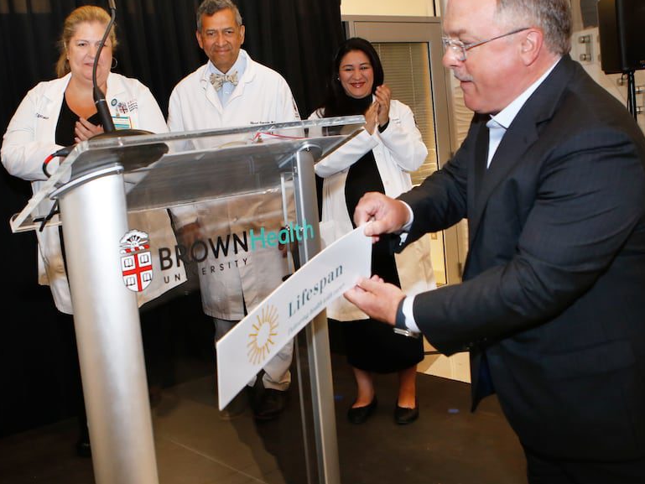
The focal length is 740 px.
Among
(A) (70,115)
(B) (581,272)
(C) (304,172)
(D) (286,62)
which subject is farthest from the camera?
(D) (286,62)

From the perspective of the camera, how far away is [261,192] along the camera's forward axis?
153 centimetres

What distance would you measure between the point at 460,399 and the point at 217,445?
235 centimetres

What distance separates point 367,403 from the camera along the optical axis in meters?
3.45

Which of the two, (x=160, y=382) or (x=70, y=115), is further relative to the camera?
(x=70, y=115)

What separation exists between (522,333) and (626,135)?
433mm

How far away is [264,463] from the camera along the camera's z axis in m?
1.57

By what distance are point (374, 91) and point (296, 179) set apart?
1831 millimetres

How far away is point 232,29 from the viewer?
3.31 meters

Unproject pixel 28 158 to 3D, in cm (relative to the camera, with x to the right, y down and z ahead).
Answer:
(-110, -31, 273)

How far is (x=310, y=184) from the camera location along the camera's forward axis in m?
1.62

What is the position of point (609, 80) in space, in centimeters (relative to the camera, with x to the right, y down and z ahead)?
(218, -124, 576)

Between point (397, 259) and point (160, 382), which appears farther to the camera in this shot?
point (397, 259)

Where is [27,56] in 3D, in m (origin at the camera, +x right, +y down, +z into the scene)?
(-1.44, -0.90, 3.53)

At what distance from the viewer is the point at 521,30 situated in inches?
58.2

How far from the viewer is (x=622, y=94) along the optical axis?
5.50 meters

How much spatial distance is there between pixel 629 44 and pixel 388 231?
370 cm

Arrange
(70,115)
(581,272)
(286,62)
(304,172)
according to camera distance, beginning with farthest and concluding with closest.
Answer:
(286,62) → (70,115) → (304,172) → (581,272)

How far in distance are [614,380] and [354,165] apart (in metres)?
2.05

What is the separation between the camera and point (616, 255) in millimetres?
1447

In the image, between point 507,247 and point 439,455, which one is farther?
point 439,455

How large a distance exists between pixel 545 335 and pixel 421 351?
1.97 m

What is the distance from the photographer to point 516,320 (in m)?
1.39
